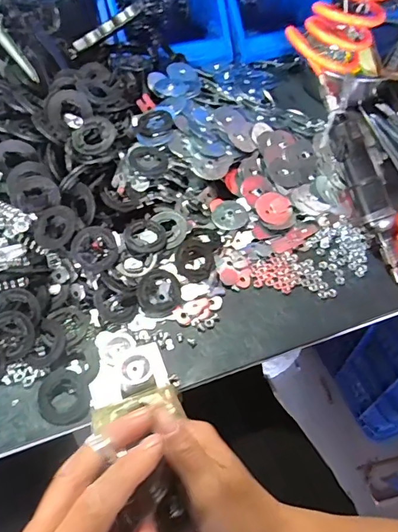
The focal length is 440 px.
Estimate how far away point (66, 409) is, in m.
0.416
